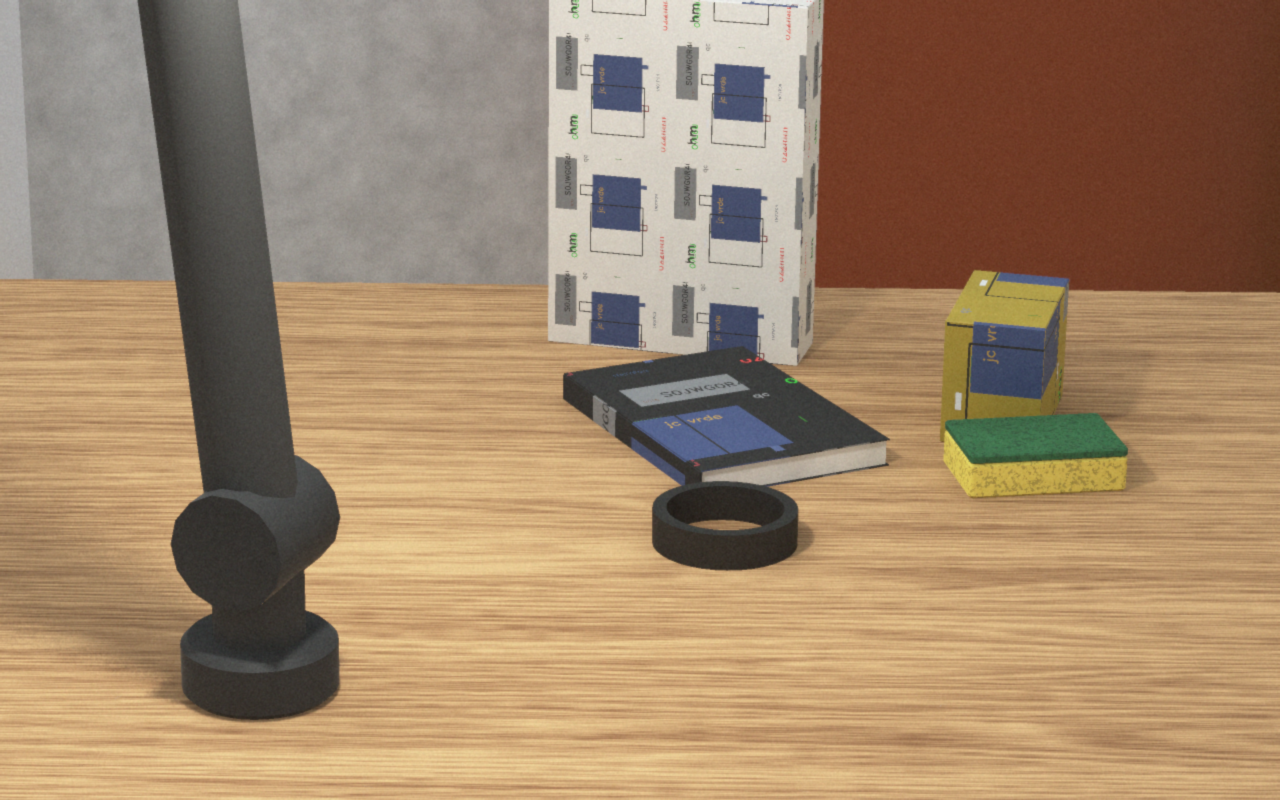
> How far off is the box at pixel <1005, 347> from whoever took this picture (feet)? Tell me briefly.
From the lens, the box at pixel <1005, 347> is about 7.4 feet away.
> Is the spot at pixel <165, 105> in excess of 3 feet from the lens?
Yep
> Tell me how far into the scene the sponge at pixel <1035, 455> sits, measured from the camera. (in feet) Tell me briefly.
Looking through the camera, the sponge at pixel <1035, 455> is about 7.2 feet away.
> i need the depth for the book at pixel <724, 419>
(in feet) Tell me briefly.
The range from the camera to the book at pixel <724, 419> is 7.4 feet.
